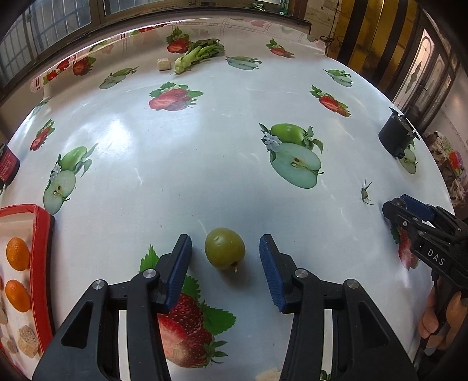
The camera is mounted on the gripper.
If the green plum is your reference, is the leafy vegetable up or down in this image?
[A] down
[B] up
[B] up

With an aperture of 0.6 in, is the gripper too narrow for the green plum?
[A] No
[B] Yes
[B] Yes

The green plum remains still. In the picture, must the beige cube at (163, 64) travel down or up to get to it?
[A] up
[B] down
[B] down

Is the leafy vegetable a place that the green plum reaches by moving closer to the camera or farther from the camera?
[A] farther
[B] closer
[A] farther

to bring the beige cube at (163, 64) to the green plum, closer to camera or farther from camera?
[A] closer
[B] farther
[A] closer

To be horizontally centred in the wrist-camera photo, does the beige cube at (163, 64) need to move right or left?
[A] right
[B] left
[A] right

